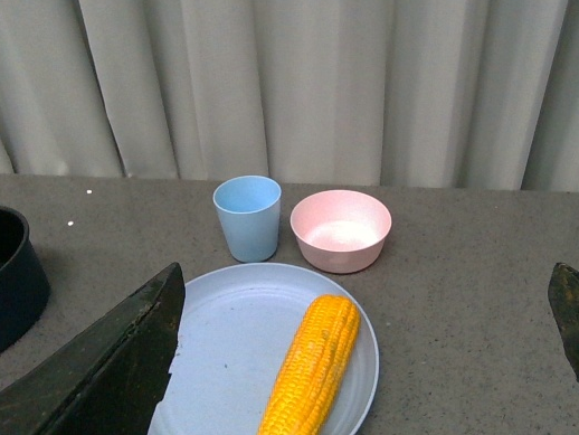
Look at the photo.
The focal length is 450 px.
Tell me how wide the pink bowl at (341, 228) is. approximately 11.5 centimeters
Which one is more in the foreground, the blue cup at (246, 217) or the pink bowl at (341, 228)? the blue cup
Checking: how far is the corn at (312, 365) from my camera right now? approximately 35.3 centimeters
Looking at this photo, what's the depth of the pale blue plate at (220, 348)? approximately 42.3 centimeters
